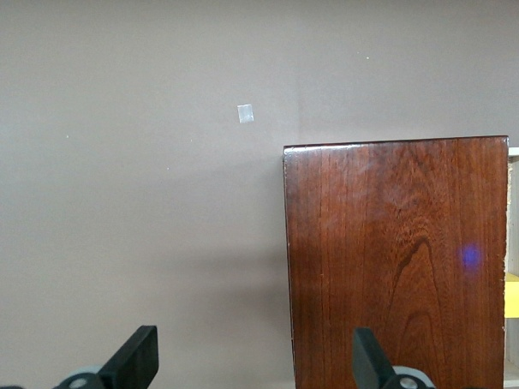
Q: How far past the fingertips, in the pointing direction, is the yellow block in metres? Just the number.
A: 0.263
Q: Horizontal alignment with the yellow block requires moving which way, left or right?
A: right
